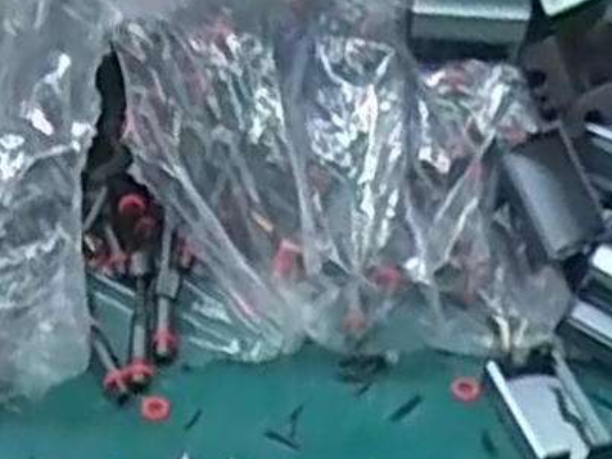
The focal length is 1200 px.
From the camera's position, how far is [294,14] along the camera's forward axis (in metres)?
0.492

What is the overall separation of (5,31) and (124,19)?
0.266ft

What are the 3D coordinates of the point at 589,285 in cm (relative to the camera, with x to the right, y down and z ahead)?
(11.6, 2.3, 51.1)

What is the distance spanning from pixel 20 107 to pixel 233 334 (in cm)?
12.7

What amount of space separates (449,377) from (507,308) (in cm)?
3.7

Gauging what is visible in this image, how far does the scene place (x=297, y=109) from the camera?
0.475 meters

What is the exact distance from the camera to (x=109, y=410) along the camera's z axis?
469 mm

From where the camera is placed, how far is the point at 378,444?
46.8 cm

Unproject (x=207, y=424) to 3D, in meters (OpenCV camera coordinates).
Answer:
(-0.039, 0.076, 0.471)

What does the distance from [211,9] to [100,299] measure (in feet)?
0.447

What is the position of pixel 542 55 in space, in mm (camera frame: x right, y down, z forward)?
(100, -74, 526)

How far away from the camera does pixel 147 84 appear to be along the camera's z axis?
1.506 ft

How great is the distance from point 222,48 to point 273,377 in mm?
134

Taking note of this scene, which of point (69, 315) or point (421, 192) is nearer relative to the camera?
point (69, 315)

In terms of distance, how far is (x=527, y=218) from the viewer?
506mm

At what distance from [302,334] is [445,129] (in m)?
0.105

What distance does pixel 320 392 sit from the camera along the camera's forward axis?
19.04 inches

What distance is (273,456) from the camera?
0.461m

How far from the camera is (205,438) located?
1.531 feet

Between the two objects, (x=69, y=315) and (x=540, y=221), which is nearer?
(x=69, y=315)
